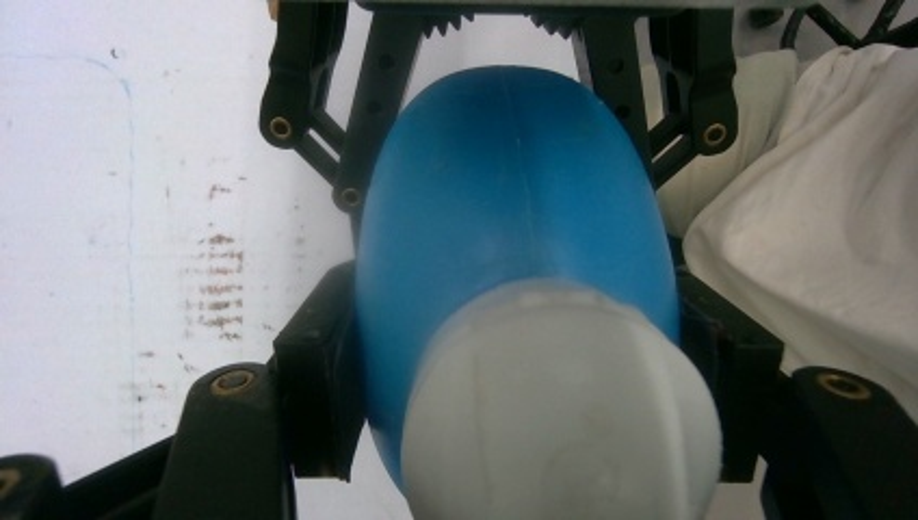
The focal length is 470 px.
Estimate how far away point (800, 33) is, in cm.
85.2
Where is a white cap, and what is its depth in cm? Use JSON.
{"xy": [561, 427], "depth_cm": 4.9}
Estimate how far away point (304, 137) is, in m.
0.101
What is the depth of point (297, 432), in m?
0.073
